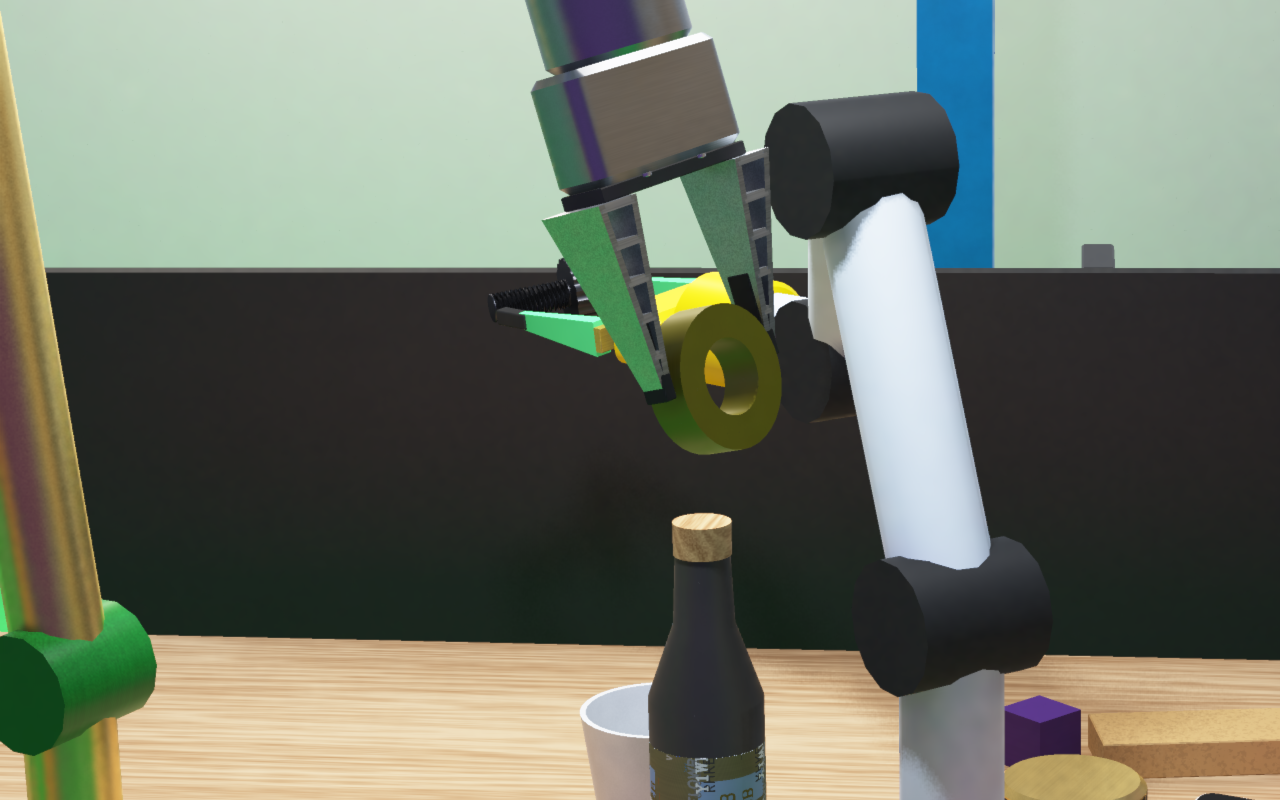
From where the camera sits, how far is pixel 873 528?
203.0cm

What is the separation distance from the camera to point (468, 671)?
1887mm

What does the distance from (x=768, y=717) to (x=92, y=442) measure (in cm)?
62.6

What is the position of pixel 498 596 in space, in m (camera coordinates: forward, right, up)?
(2.088, -0.107, -0.149)

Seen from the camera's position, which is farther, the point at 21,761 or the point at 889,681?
the point at 21,761

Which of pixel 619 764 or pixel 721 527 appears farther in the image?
pixel 619 764

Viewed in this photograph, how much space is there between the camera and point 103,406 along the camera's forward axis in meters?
2.102

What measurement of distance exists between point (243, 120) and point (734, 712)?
3609mm

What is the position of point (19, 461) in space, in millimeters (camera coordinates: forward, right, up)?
(1322, -298, -30)

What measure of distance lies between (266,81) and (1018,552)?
355.9 centimetres

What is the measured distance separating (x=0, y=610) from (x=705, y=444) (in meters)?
3.388

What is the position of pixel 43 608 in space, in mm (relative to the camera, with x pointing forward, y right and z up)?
(1334, -289, -101)

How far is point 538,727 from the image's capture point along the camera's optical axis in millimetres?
1775

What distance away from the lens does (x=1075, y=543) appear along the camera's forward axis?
2009 millimetres

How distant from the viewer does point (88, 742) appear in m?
1.351

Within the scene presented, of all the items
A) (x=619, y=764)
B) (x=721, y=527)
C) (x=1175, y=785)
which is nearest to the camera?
(x=721, y=527)

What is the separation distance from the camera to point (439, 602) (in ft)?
6.879

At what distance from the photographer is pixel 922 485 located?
142.1cm

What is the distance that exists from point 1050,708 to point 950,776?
0.855 feet

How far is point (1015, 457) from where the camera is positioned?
200.1 centimetres

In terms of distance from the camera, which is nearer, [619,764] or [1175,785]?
[619,764]

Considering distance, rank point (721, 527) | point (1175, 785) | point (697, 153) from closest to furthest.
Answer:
point (697, 153)
point (721, 527)
point (1175, 785)

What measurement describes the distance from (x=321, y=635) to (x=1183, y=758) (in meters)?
0.737
